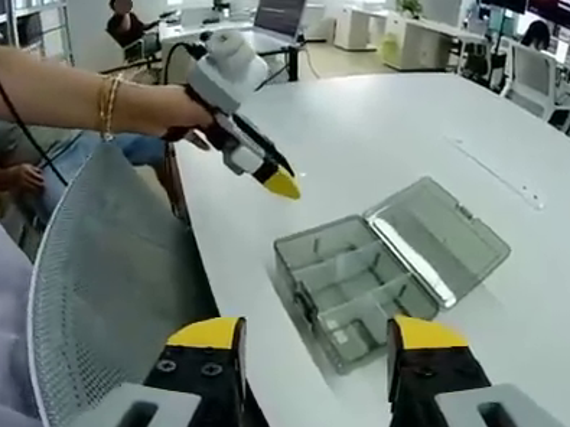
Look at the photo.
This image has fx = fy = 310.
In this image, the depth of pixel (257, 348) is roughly 29 centimetres.
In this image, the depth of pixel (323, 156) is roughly 57 centimetres.
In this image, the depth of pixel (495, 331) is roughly 28 centimetres.
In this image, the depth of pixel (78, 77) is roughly 23 centimetres.
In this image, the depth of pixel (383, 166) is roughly 54 centimetres.
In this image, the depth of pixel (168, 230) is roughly 40 centimetres.
